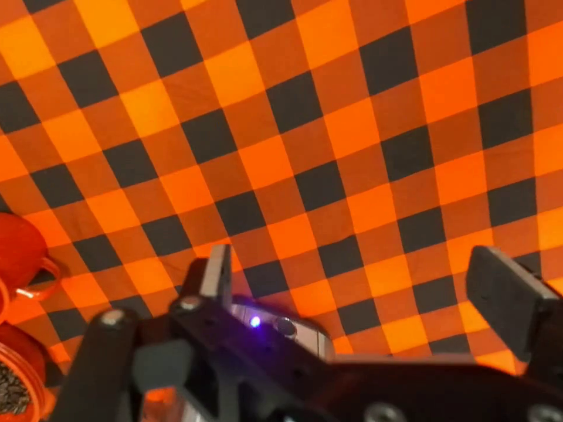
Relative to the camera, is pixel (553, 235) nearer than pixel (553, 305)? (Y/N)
N.
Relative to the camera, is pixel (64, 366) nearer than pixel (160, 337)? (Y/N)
N.
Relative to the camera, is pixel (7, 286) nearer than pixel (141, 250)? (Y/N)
Y.
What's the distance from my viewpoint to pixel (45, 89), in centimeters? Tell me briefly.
Looking through the camera, pixel (45, 89) is about 36.7 cm away.
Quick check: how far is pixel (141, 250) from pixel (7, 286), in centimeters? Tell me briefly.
The distance of pixel (141, 250) from pixel (7, 286) is about 12.1 cm.
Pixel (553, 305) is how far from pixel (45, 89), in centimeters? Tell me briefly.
Pixel (553, 305) lies at a distance from pixel (45, 89) of about 39.5 cm.
